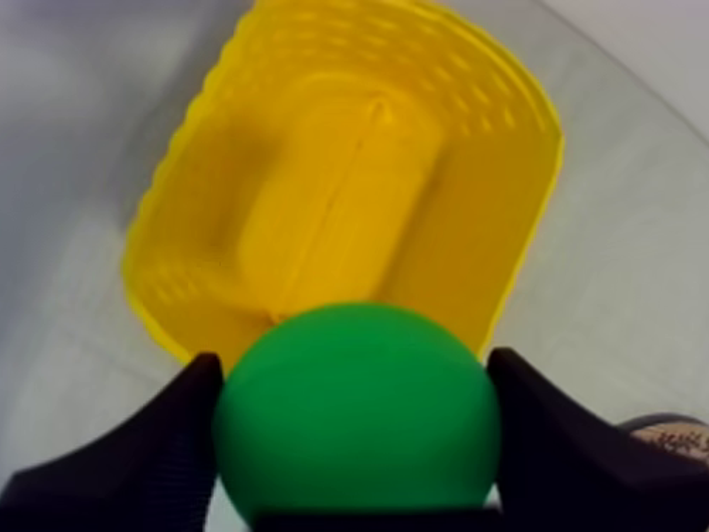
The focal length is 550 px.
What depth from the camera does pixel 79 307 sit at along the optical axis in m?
0.352

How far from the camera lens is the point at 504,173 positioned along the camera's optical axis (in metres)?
0.316

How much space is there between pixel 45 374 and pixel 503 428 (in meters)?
0.351

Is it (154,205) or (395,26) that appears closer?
(154,205)

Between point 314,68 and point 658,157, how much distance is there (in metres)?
0.291

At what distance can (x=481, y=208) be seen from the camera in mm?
326

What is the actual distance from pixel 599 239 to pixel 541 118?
0.526 feet

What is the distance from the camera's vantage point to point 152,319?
0.241m

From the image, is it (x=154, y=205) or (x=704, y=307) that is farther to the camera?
(x=704, y=307)

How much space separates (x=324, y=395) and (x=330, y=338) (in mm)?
14

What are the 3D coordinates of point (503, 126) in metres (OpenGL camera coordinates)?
(0.090, 0.084, -0.315)

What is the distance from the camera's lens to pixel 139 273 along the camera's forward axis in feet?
0.813

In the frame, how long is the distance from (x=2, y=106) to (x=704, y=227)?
0.586 m

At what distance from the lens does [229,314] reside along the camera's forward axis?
0.327 meters

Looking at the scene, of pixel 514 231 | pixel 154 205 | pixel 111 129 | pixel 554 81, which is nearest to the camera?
pixel 154 205

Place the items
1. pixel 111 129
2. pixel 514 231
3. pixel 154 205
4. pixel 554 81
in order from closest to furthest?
pixel 154 205 → pixel 514 231 → pixel 111 129 → pixel 554 81

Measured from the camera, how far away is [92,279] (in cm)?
35.3

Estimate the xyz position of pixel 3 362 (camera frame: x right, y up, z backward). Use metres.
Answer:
(-0.261, -0.072, -0.343)

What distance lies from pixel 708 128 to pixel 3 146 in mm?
583

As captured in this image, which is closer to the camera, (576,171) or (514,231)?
(514,231)

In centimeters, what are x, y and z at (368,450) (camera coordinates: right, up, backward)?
(0.3, -3.6, -10.3)

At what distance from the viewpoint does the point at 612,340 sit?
40.8 centimetres

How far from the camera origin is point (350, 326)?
4.68 inches
